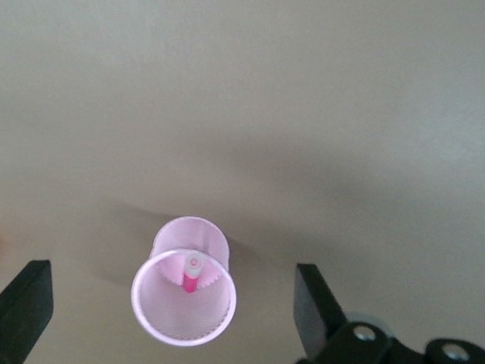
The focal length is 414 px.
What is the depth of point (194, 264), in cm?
43.7
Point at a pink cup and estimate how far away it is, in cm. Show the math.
Location: (184, 298)
Opposite edges: (171, 221), (191, 346)
Span in pixels = √((191 - 171)² + (346 - 221)²) = 127 px
Physical span ≈ 12.5 cm
Distance = focal length × physical span / span in pixels = 414 × 12.5 / 127 = 40.7 cm
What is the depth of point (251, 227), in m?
0.449
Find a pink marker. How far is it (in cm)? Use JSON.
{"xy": [191, 275], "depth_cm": 43.6}
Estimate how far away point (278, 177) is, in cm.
44.1
